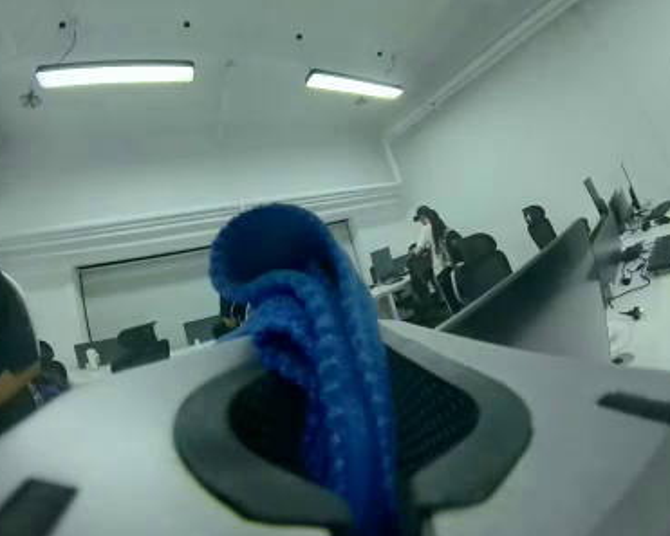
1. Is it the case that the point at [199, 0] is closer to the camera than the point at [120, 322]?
yes
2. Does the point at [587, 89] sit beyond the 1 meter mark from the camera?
yes
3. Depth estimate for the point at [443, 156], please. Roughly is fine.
3.4 meters
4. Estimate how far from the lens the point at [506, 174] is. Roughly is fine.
2.8 meters
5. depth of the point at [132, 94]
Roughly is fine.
2.0 meters
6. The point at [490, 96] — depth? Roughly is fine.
2.6 meters
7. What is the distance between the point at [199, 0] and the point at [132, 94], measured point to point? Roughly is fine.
1.2 meters
